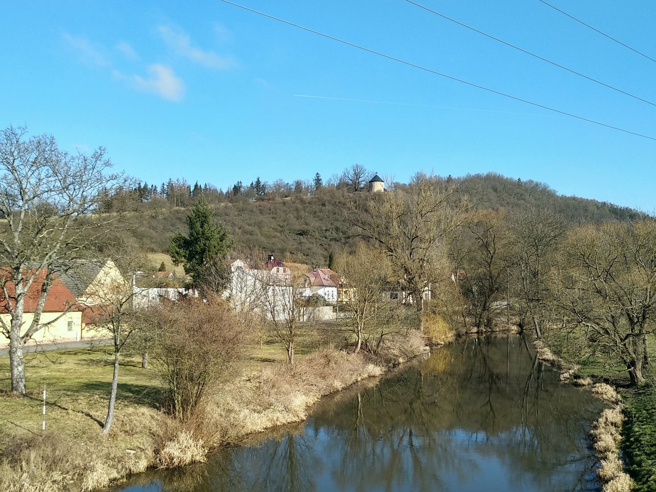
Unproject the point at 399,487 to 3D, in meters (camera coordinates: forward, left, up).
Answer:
(12.87, -1.83, -6.14)

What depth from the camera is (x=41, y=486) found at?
1064 cm

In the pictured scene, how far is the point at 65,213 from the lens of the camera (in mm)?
17311

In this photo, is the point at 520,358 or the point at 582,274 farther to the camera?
the point at 520,358

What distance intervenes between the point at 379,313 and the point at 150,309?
14636mm

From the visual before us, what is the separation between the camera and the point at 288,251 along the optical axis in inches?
2890

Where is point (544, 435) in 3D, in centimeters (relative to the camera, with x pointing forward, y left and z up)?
(1631, -706, -620)

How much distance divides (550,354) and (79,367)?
2661 centimetres

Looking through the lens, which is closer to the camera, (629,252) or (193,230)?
(629,252)

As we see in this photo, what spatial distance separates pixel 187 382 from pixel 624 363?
18516mm

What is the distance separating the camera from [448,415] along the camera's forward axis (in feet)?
62.8

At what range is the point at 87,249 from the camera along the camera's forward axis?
18491 millimetres

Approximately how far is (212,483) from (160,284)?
7.58m

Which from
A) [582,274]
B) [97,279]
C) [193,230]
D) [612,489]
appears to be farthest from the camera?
[193,230]

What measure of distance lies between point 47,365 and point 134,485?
1232cm

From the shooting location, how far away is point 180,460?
13.2 m

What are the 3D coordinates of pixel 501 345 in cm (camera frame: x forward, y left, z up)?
(3729, -1286, -737)

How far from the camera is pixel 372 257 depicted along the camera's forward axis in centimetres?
2989

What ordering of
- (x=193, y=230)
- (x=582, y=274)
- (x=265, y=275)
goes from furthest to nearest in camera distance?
(x=193, y=230), (x=265, y=275), (x=582, y=274)

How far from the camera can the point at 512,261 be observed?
42.7 meters

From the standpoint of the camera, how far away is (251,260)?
2959 cm

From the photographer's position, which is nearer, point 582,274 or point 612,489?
point 612,489

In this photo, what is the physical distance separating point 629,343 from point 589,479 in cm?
963
